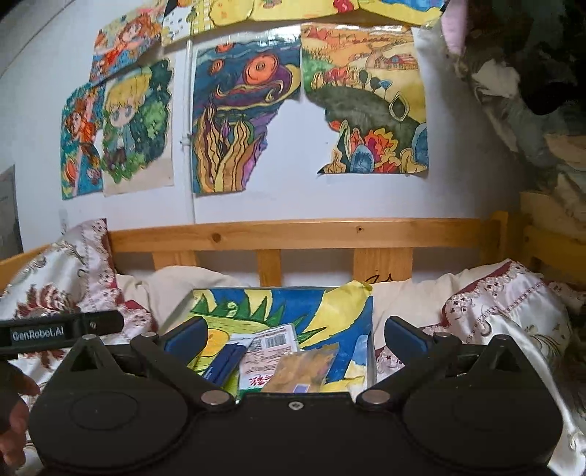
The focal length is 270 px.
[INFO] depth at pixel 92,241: 511mm
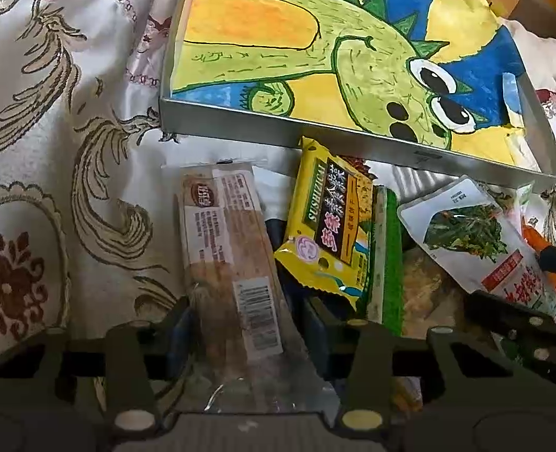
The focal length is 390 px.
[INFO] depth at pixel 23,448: 44mm
